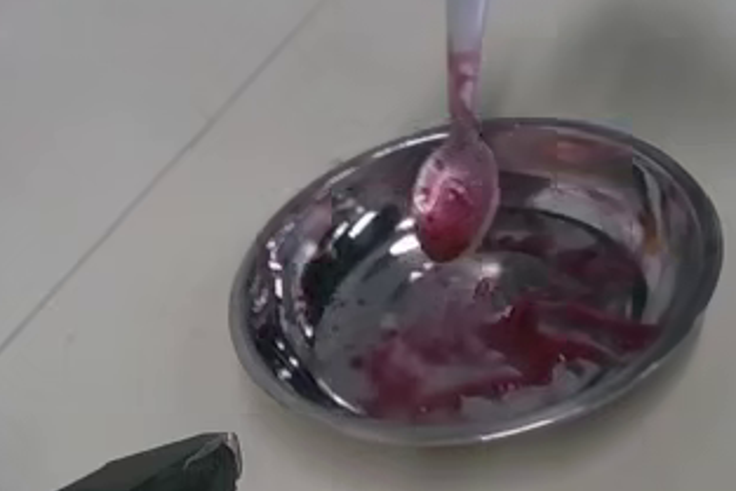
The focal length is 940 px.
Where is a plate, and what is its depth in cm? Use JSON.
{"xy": [685, 292], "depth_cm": 24.5}
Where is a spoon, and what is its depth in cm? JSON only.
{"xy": [459, 191], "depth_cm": 28.2}
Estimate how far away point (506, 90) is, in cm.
37.0
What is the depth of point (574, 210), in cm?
28.7
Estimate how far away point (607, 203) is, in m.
0.280
